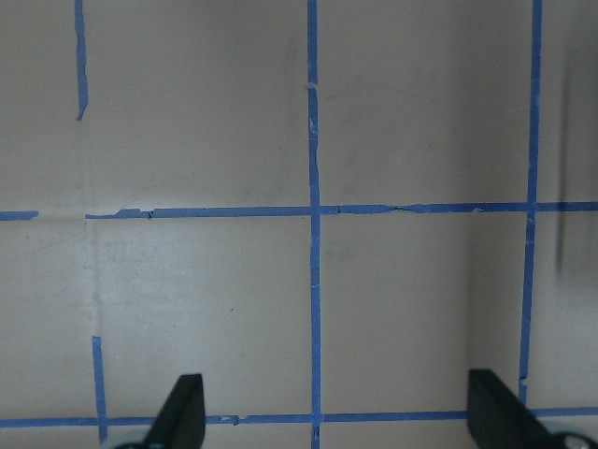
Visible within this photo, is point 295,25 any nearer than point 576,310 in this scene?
Yes

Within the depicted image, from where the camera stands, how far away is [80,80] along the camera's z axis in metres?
0.455

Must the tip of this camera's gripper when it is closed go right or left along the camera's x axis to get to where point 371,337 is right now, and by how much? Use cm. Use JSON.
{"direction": "right", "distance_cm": 6.5}

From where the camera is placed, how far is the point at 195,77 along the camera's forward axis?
456 millimetres

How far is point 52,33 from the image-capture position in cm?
45.0

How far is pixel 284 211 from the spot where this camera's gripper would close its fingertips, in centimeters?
32.3

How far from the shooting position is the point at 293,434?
500 millimetres

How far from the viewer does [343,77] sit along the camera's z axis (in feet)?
1.502

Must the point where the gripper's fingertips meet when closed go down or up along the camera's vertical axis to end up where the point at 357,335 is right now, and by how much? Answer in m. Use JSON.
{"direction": "down", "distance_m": 0.068}

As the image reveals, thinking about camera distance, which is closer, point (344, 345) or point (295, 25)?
point (295, 25)

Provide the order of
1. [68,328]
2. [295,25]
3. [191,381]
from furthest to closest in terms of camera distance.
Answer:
1. [68,328]
2. [295,25]
3. [191,381]

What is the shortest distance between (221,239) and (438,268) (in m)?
0.243

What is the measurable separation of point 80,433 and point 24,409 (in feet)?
0.229

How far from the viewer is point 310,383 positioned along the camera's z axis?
494mm

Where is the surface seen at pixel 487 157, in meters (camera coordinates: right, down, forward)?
(0.198, -0.070, 0.469)

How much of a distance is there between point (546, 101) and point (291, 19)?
286 mm

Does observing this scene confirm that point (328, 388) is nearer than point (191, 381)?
No

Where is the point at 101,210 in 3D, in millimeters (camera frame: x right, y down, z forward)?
(-221, -12, 470)

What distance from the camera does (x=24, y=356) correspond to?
0.487 metres

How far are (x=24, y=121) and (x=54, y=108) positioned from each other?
3.6 centimetres

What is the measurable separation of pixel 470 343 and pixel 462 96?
0.274m

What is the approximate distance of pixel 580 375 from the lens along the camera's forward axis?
0.496 m

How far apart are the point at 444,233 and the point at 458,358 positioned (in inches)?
5.74

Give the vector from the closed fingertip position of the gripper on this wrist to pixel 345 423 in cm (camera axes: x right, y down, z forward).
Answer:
(3.6, 17.3, 33.9)

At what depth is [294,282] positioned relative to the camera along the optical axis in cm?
48.1

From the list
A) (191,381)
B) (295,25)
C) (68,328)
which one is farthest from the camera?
(68,328)

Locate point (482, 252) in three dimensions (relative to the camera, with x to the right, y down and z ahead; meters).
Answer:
(0.198, 0.034, 0.480)
